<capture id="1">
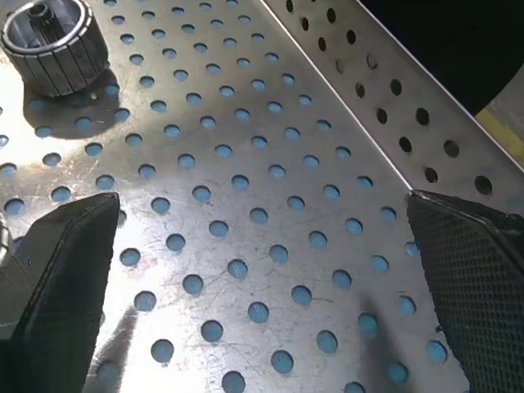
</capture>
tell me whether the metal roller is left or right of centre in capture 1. Left.
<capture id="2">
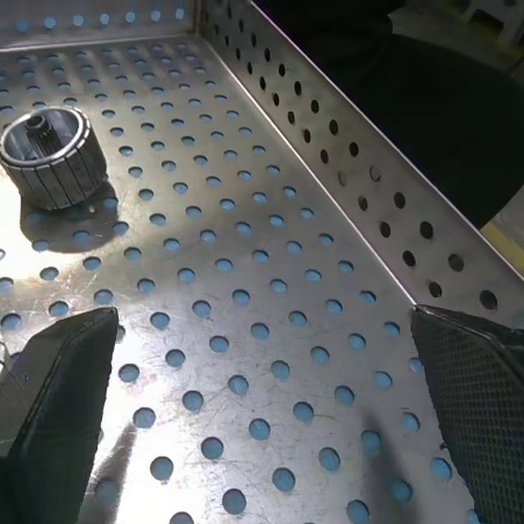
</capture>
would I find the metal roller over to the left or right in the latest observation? Left.
